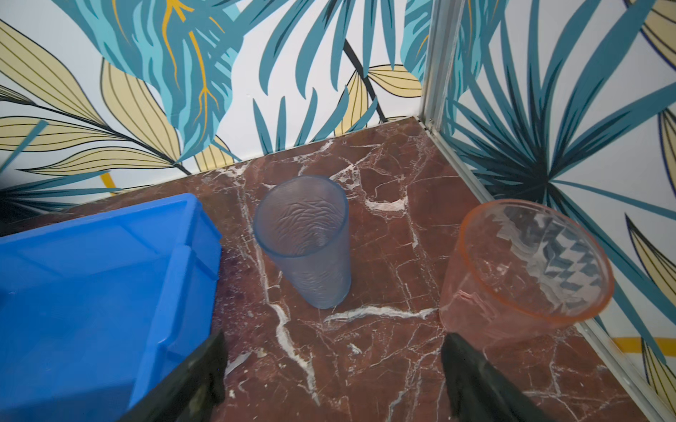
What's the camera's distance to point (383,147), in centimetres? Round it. 46 centimetres
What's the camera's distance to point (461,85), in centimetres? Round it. 43 centimetres
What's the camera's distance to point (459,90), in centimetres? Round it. 44 centimetres
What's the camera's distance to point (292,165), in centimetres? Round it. 46 centimetres
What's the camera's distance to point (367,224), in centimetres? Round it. 36 centimetres
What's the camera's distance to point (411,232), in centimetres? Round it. 35 centimetres
